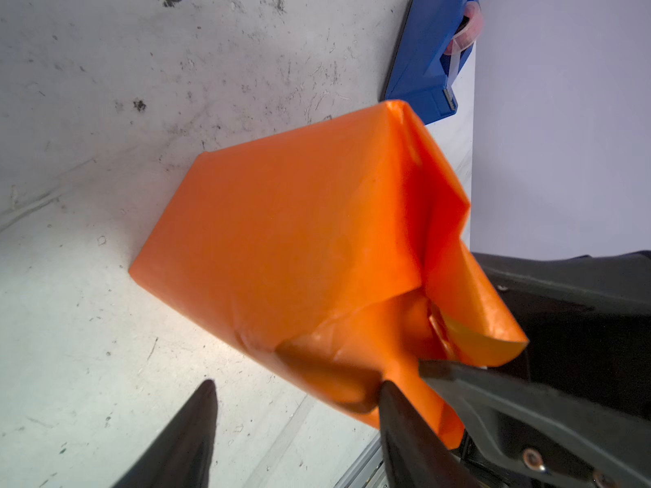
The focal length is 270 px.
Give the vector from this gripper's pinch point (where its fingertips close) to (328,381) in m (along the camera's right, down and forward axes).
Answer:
(0.010, -0.012, -0.013)

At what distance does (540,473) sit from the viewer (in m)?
0.114

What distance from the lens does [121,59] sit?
0.136 m

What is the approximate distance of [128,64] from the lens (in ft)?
0.454

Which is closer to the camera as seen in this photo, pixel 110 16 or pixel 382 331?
pixel 382 331

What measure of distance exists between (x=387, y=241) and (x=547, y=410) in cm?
6.5

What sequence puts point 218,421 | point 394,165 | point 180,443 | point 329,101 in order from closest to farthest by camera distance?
point 180,443
point 394,165
point 218,421
point 329,101

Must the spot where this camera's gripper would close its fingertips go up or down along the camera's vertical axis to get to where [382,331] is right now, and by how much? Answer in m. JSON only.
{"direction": "up", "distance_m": 0.023}

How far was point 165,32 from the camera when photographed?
0.495ft

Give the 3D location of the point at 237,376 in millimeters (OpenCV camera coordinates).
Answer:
(-68, 96, 205)

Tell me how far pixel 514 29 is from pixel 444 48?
1.310 feet

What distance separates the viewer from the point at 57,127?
119 millimetres

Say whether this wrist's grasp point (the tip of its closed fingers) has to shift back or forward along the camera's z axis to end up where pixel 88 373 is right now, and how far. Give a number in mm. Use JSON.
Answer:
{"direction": "forward", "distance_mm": 40}

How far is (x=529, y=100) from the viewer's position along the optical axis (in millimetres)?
571

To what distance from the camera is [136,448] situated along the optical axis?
0.508 ft

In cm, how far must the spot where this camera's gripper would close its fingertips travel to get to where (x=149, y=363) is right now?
11.8

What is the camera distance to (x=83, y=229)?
0.129m

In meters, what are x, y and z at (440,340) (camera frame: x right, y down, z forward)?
(0.044, 0.035, 0.110)

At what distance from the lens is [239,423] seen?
0.687 ft

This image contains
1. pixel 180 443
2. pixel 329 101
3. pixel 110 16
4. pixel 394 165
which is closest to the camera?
pixel 180 443

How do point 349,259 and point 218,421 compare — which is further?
point 218,421

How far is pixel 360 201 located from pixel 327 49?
0.228 metres

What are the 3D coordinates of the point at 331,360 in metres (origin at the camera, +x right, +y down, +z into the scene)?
(0.001, 0.032, 0.080)

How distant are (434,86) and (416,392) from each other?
0.282 metres

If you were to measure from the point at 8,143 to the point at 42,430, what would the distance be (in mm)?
129

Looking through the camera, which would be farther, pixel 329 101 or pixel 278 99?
pixel 329 101

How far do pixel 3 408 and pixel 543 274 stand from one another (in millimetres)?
235
